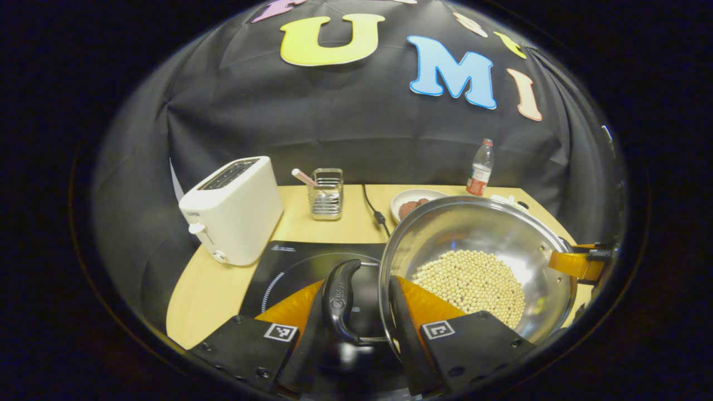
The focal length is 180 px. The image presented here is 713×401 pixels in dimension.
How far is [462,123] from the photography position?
1.526 feet

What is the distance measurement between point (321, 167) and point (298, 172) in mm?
230

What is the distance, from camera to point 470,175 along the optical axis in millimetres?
468

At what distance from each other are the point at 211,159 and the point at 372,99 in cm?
60.3

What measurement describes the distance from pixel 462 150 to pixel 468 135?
71 mm

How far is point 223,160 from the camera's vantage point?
1.601ft

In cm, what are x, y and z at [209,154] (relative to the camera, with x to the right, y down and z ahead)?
(-53.6, -20.2, 46.1)

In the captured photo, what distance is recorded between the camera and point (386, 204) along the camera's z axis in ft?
1.601

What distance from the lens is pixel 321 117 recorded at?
1.484 ft

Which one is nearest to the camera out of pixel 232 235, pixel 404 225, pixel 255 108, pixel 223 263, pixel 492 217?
pixel 404 225

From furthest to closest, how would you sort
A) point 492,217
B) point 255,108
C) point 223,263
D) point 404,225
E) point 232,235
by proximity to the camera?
1. point 255,108
2. point 223,263
3. point 232,235
4. point 492,217
5. point 404,225

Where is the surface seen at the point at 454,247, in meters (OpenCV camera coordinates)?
(0.134, 0.068, 0.213)

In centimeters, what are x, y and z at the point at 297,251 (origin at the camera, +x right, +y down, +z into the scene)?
(-9.9, 9.2, 27.8)

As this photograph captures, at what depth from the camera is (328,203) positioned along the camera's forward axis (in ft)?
1.386

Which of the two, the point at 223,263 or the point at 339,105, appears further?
the point at 339,105

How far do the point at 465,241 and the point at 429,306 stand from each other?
0.175m

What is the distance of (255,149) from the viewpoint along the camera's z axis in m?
0.485

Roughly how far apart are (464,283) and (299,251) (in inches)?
9.89

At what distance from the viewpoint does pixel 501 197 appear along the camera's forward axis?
491mm

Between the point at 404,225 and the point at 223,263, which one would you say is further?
the point at 223,263

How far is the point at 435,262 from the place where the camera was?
0.645 ft

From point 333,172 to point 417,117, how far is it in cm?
32.3

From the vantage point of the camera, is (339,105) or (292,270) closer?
(292,270)
